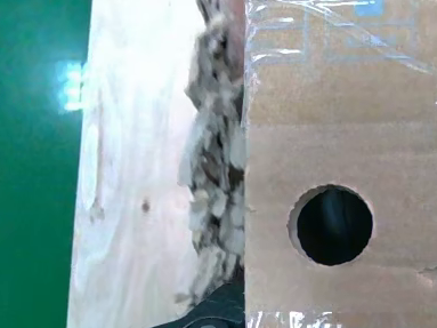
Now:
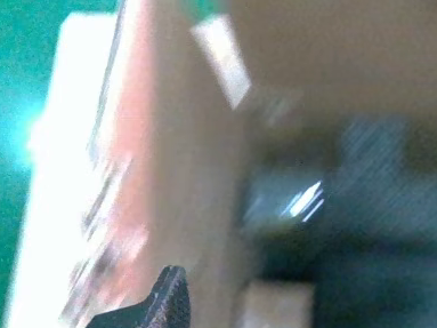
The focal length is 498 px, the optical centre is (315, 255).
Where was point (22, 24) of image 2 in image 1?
out of view
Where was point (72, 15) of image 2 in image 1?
out of view
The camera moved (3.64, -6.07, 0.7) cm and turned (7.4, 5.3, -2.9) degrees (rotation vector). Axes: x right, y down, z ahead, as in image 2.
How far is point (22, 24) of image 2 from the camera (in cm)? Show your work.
Match in image 1: out of view, so can't triangulate
Depth ≈ 45.5 cm
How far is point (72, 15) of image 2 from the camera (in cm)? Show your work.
Match in image 1: out of view, so can't triangulate
Depth ≈ 46.4 cm
